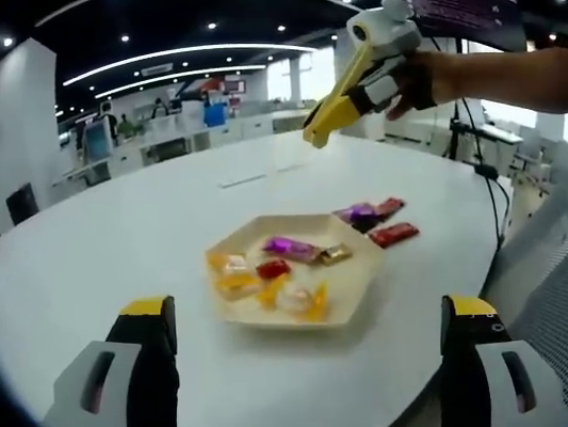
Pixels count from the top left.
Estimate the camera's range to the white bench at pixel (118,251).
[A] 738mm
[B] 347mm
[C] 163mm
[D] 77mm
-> [B]
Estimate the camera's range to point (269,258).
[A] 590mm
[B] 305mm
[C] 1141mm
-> [B]
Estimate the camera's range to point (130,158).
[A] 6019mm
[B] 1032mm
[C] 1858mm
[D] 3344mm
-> [C]
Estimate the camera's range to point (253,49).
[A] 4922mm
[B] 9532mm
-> [A]
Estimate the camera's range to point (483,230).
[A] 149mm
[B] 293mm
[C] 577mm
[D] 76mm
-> [B]
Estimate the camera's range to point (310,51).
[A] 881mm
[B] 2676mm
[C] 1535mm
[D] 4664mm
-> [D]
